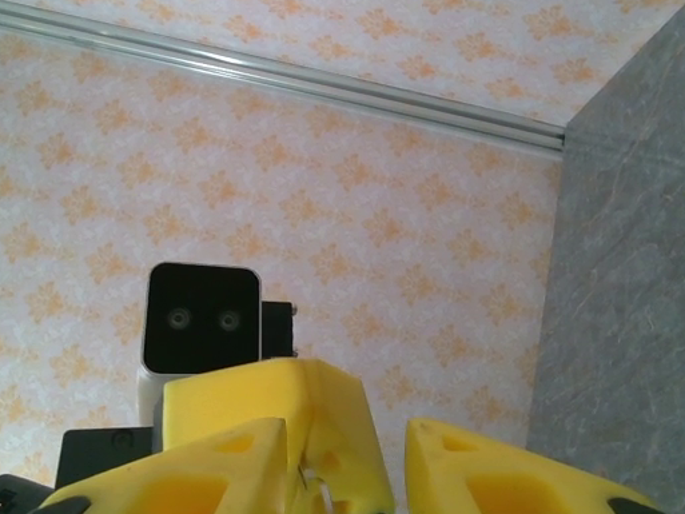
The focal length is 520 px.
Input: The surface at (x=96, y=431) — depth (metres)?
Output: ~0.161 m
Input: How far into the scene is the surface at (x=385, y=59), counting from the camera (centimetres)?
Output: ~70.8 cm
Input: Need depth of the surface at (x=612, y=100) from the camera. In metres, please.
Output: ~0.587 m
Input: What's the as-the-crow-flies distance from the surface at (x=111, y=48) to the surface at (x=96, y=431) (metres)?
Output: ~0.773 m
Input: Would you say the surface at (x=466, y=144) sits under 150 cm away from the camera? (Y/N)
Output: Y
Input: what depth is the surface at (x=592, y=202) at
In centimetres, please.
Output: ~58.4 cm
